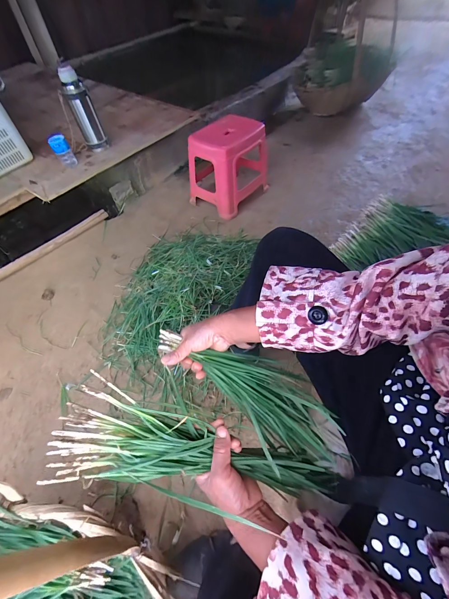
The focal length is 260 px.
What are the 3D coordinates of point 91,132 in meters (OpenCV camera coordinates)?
(-0.603, -0.754, 1.153)

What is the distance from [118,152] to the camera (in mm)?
1232

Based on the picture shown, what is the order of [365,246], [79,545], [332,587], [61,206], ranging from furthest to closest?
[61,206]
[365,246]
[79,545]
[332,587]

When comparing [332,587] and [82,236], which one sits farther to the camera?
[82,236]

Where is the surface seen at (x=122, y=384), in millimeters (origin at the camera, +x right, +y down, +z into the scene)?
(-326, 270, 813)

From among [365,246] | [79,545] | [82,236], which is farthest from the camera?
[82,236]

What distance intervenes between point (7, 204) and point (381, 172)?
1.87 m

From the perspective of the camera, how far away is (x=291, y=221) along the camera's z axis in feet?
4.09

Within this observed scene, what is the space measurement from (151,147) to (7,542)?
1.50 metres

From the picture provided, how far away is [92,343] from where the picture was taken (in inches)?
34.08

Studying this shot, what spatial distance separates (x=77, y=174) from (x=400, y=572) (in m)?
1.40

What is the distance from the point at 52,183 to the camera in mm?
1061

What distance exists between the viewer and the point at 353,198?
1.32m

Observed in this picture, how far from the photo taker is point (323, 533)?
11.64 inches

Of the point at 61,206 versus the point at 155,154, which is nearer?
the point at 155,154

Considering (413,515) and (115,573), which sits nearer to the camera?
(413,515)

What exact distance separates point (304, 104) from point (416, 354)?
7.963ft

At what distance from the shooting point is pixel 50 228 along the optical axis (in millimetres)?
1939

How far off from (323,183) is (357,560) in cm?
157.0

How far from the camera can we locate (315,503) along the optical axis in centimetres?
38.6

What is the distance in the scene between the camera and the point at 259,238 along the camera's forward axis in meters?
1.15

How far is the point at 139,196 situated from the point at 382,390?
141.9cm

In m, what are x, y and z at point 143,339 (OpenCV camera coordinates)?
(-0.269, 0.131, 0.845)
